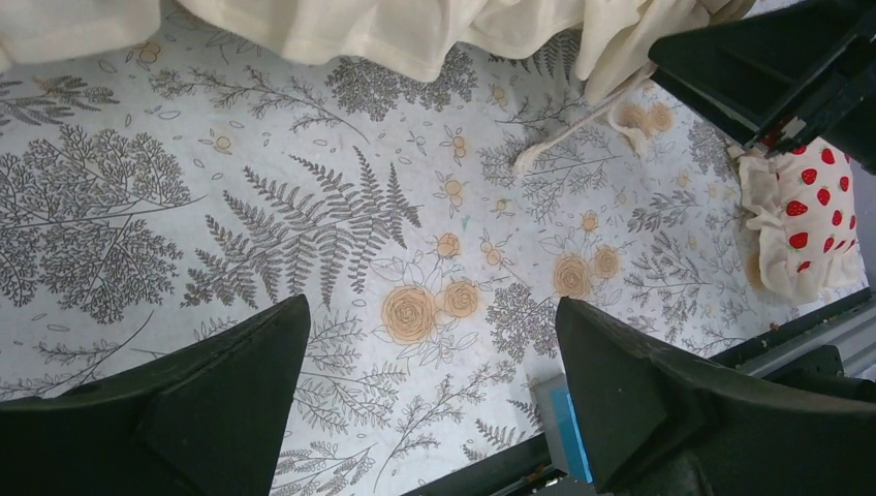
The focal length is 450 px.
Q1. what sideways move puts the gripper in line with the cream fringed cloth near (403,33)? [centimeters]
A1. 1.5 centimeters left

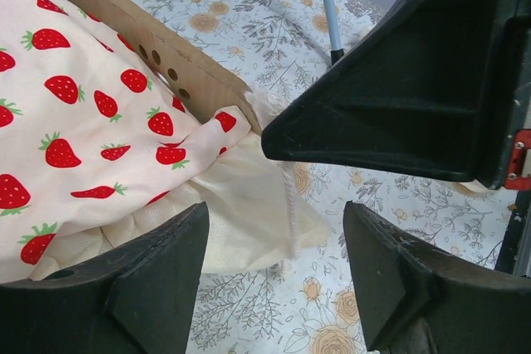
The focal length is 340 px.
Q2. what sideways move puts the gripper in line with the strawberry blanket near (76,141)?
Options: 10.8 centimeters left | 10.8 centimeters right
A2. 10.8 centimeters left

